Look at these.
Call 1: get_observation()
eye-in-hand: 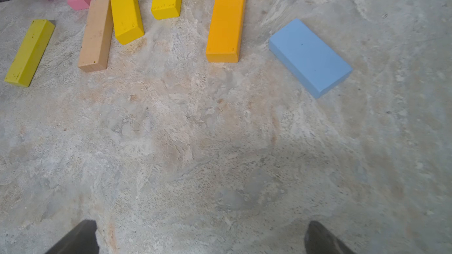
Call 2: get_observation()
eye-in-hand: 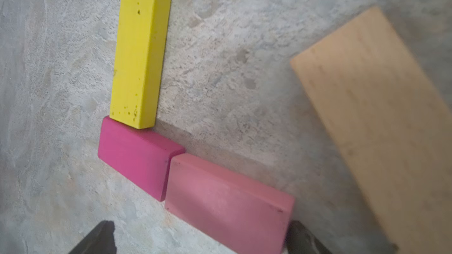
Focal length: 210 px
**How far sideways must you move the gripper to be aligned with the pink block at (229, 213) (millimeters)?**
Right by 13 millimeters

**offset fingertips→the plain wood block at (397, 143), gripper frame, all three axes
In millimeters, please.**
Right by 62 millimeters; up by 49 millimeters; back by 7 millimeters

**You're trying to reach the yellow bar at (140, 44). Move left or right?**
Left

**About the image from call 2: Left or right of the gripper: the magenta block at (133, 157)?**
Left

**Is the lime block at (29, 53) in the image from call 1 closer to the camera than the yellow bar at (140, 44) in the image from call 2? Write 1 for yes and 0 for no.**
0

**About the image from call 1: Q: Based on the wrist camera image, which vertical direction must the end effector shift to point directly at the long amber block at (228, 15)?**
Up

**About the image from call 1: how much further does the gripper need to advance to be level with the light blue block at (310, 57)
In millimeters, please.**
106 millimeters

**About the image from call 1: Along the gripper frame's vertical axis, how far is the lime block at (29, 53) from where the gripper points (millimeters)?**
Up by 22 millimeters

